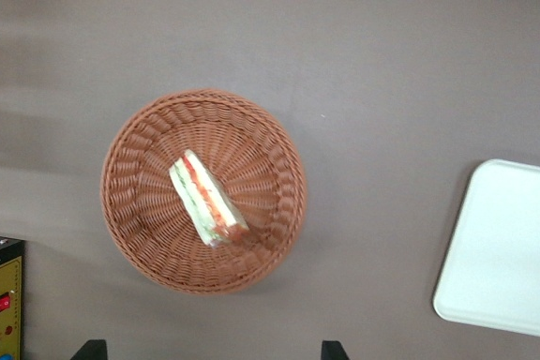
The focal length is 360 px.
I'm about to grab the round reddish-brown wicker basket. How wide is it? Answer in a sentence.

The breadth of the round reddish-brown wicker basket is about 29.1 centimeters.

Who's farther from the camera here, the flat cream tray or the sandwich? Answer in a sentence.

Comparing how far the flat cream tray and the sandwich are from the camera, the farther is the flat cream tray.

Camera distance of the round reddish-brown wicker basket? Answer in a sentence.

The round reddish-brown wicker basket lies at roughly 55.8 centimeters from the camera.

